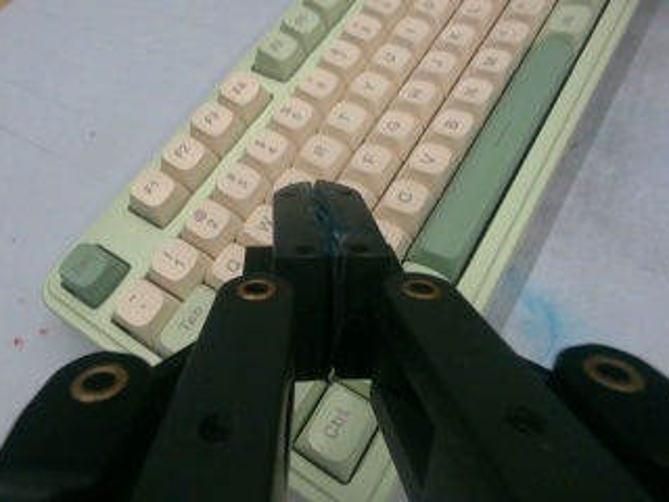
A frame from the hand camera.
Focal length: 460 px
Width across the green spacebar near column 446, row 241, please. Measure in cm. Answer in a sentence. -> A gripper closing on the green spacebar near column 446, row 241 needs an opening of about 1.8 centimetres.
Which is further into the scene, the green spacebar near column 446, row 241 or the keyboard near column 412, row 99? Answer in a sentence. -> Of the green spacebar near column 446, row 241 and the keyboard near column 412, row 99, the one farther from the camera is the keyboard.
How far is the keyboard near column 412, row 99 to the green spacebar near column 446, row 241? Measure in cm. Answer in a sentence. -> The real-world distance between the keyboard near column 412, row 99 and the green spacebar near column 446, row 241 is approximately 6.4 centimetres.
